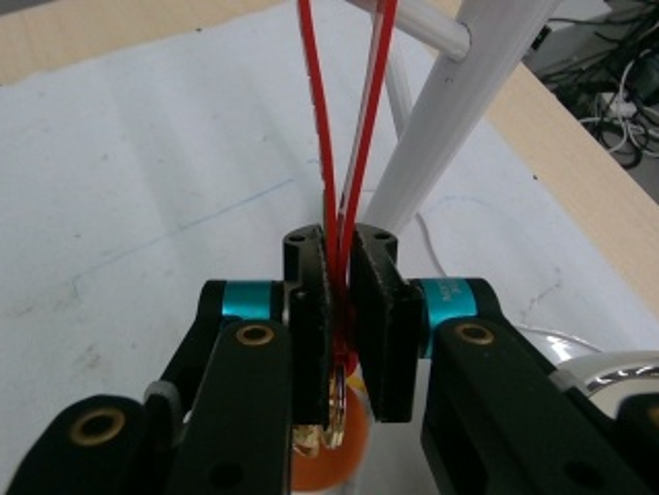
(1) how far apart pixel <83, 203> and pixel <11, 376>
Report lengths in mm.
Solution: 91 mm.
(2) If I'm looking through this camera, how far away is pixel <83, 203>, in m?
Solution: 0.23 m.
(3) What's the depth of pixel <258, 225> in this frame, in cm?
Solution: 24 cm.
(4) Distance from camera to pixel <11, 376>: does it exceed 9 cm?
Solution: Yes.
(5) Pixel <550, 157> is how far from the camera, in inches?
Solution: 11 in.
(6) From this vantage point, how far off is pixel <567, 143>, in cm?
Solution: 30 cm.
